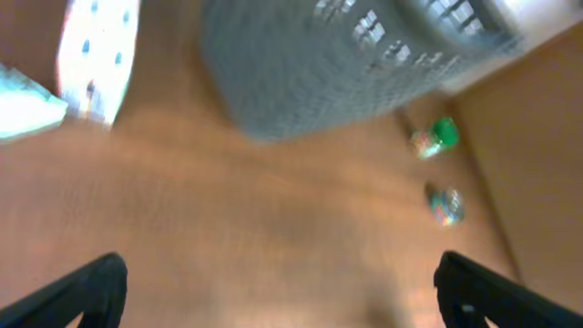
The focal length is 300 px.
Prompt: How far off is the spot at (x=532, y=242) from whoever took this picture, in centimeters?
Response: The depth is 82.0 centimeters.

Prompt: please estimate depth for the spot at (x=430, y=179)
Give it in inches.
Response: Its depth is about 28.1 inches.

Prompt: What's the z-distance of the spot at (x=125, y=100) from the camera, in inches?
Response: Approximately 13.2 inches.

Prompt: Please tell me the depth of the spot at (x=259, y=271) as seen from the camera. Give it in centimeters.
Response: That's 35.3 centimeters.

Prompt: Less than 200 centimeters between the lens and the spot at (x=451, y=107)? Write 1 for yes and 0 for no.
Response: 1

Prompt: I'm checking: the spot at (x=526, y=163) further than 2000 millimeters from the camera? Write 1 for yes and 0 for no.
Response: 0

